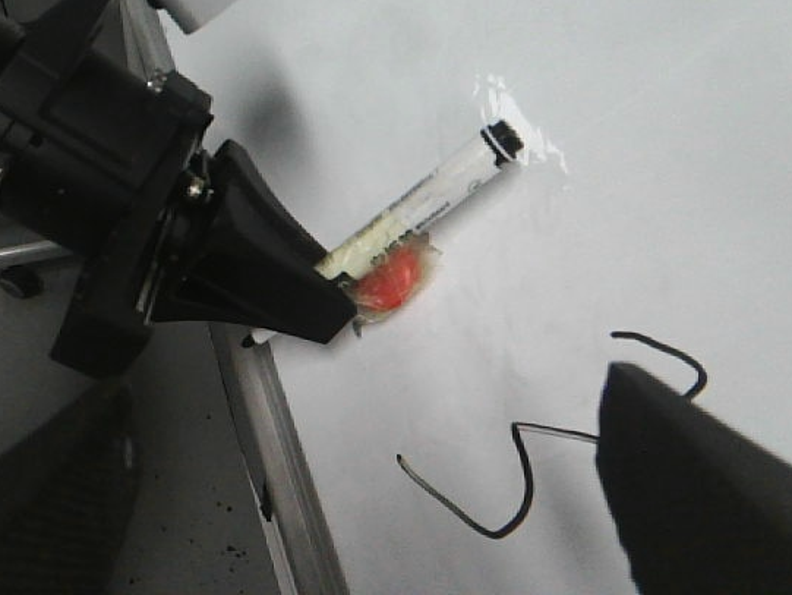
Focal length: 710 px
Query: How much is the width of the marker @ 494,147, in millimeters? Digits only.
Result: 15
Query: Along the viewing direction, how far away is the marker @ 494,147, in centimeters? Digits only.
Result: 24.6
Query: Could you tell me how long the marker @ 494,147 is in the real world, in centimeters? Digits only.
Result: 8.5
